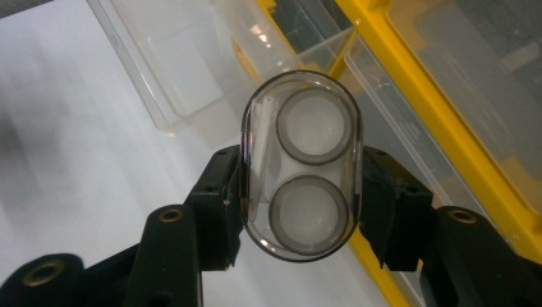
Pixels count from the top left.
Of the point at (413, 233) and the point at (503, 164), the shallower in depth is the point at (413, 233).
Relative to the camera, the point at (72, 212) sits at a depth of 30 centimeters.
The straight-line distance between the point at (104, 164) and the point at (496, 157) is 35 centimeters.
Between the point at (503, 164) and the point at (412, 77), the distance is 6 centimeters.
